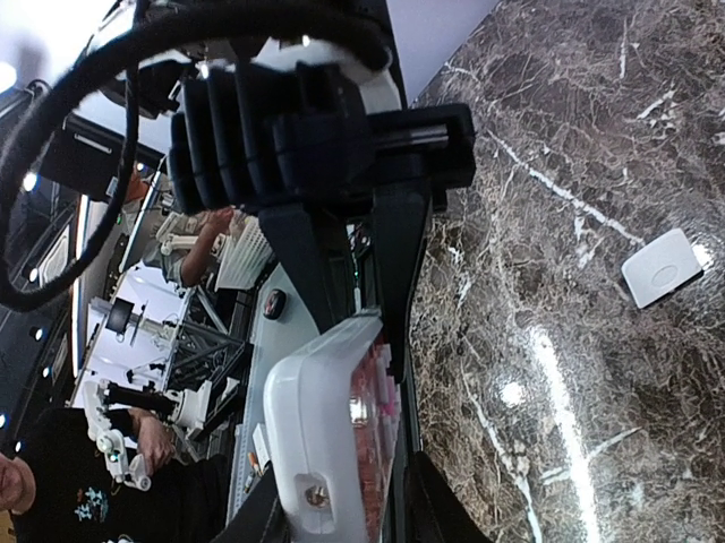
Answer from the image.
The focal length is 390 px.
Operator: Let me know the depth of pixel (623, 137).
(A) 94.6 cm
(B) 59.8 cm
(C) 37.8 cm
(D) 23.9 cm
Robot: (D) 23.9 cm
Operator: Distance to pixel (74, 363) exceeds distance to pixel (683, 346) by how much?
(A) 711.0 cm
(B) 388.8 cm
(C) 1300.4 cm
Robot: (B) 388.8 cm
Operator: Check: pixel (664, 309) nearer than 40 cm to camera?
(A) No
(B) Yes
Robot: (B) Yes
